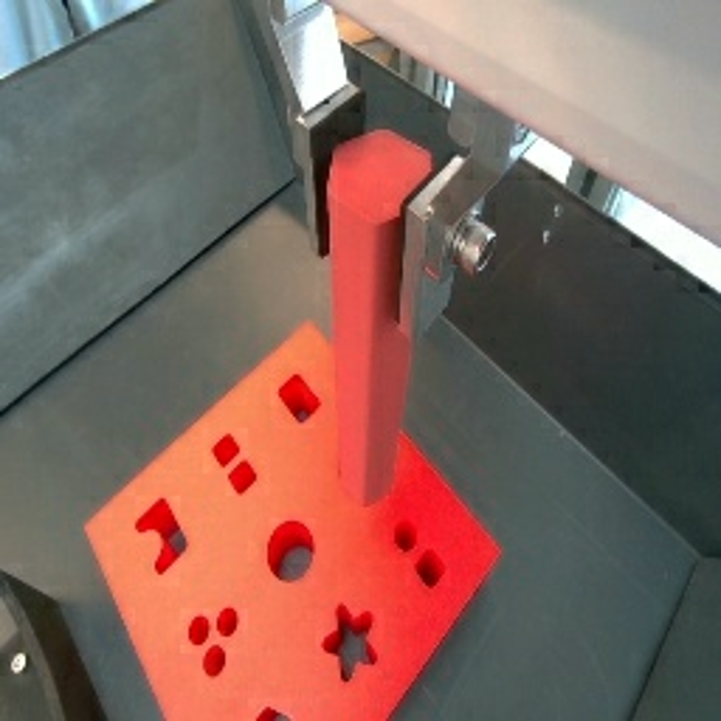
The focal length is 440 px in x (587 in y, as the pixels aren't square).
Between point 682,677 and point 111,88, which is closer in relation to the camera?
point 682,677

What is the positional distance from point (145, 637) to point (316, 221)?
0.278 metres

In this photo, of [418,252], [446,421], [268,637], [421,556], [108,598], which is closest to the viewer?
[418,252]

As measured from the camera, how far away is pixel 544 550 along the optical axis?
0.376 metres

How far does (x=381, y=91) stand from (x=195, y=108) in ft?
0.772

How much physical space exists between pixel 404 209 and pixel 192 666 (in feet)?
0.940

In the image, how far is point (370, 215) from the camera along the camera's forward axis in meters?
0.116

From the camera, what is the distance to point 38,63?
0.426m

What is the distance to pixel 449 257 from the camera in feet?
0.369

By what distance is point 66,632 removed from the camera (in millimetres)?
346

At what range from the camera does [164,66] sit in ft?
1.565

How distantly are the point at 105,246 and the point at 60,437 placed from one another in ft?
0.525

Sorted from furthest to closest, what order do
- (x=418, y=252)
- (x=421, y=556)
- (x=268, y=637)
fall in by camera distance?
(x=421, y=556), (x=268, y=637), (x=418, y=252)

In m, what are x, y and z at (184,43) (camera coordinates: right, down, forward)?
(-0.186, -0.263, 0.483)

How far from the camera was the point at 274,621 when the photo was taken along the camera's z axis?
1.015 feet

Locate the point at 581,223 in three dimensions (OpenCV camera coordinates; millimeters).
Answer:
(166, -74, 317)

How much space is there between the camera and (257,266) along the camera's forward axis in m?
0.523

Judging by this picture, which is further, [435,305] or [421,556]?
[421,556]

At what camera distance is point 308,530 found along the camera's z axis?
0.341 m

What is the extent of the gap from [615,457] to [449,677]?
21.0 centimetres

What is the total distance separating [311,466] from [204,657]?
0.416ft

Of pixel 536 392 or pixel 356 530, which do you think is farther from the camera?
pixel 536 392

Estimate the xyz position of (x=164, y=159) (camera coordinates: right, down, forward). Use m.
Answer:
(-0.214, -0.172, 0.499)
